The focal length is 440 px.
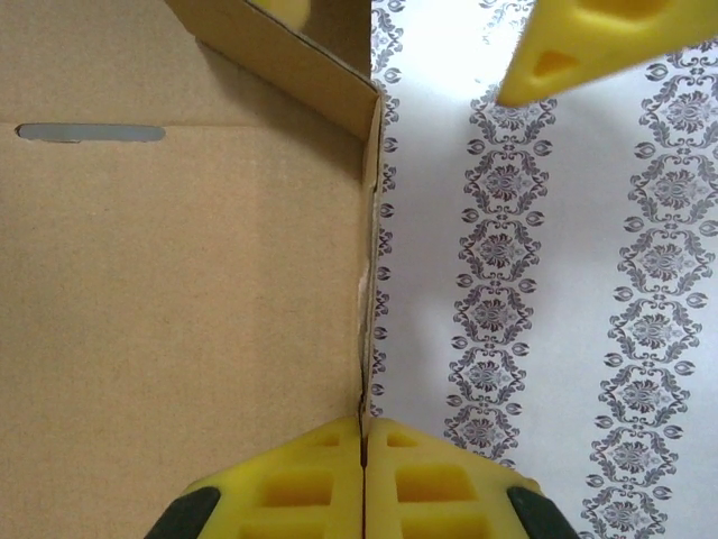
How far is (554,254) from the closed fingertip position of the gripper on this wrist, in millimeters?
343

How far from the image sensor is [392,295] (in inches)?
16.76

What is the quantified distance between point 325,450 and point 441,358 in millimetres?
363

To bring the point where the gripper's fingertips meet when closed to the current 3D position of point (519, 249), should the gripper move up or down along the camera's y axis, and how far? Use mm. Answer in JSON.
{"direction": "up", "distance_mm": 57}

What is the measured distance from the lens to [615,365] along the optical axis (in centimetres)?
38.8

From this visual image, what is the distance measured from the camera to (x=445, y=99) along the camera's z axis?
0.39m

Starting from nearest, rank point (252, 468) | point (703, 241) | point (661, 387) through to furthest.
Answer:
point (252, 468) < point (703, 241) < point (661, 387)

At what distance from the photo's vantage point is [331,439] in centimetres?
8.1

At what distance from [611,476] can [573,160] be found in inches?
11.42

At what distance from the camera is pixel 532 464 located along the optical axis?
420 mm

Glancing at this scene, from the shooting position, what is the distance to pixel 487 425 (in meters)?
0.42

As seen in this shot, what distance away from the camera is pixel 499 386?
0.42m

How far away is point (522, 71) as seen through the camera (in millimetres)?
68

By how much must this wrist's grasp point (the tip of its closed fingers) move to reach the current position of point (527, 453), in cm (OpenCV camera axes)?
(16.0, 13.5, 32.6)

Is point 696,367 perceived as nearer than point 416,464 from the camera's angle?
No

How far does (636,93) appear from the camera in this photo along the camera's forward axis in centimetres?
35.2

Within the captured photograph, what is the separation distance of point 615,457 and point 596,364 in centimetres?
9.1

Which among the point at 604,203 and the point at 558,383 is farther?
the point at 558,383

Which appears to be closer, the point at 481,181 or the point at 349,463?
the point at 349,463

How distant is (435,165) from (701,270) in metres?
0.24

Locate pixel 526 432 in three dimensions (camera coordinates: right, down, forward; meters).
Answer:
(0.159, 0.150, 0.416)

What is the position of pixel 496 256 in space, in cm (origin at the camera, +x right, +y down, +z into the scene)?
(12.4, -1.6, 39.8)

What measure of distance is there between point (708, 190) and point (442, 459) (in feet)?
1.31

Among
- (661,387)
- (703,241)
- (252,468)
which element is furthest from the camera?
(661,387)

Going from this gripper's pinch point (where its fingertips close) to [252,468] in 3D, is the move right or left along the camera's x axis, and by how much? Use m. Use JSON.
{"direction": "left", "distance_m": 0.018}

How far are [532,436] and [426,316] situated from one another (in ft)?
0.50

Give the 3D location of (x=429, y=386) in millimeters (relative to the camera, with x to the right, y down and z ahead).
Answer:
(68, 110, 432)
